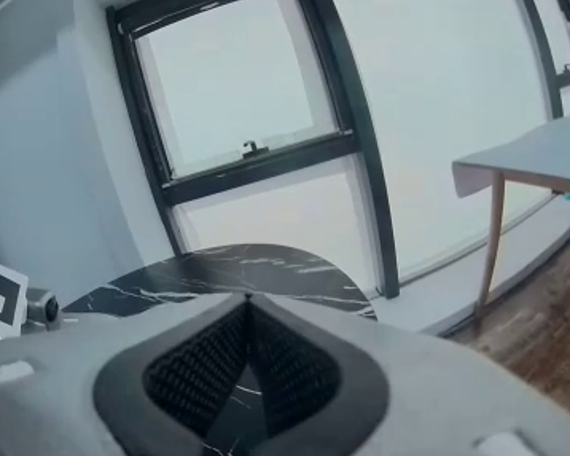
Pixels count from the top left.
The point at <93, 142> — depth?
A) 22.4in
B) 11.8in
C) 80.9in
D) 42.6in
A)
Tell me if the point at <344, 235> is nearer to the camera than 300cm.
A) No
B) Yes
B)
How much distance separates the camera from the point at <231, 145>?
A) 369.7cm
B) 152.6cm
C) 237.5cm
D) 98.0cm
D)
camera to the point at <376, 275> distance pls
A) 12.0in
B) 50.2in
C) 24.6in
B)
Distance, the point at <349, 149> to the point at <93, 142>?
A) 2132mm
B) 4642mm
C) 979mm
C)
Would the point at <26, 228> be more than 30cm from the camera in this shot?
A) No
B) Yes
B)
